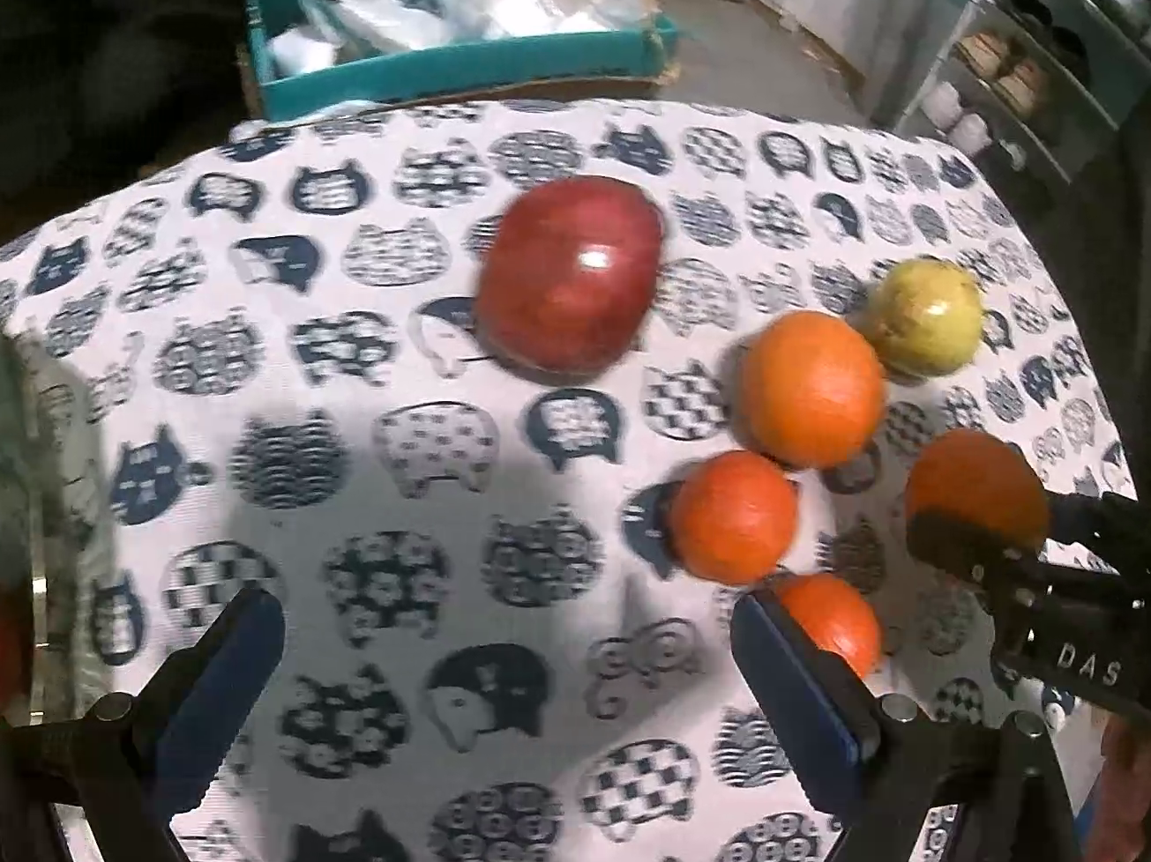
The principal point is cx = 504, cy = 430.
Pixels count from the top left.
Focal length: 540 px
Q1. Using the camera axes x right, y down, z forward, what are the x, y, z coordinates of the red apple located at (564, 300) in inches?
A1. (0.7, -1.6, 6.1)

